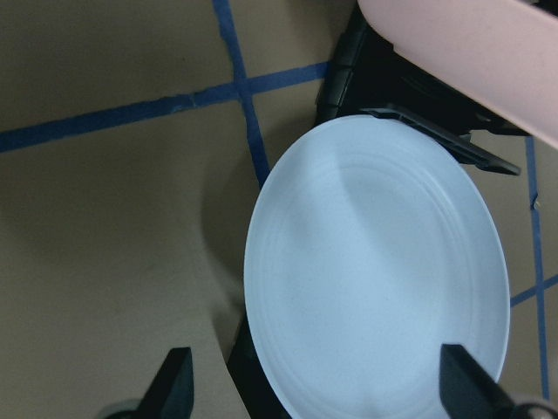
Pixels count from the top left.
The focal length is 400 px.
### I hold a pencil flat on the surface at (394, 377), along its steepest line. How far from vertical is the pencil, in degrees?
Approx. 56°

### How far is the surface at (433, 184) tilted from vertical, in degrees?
Approx. 62°

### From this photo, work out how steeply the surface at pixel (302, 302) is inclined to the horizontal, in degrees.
Approx. 7°

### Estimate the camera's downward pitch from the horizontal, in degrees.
Approx. 65°

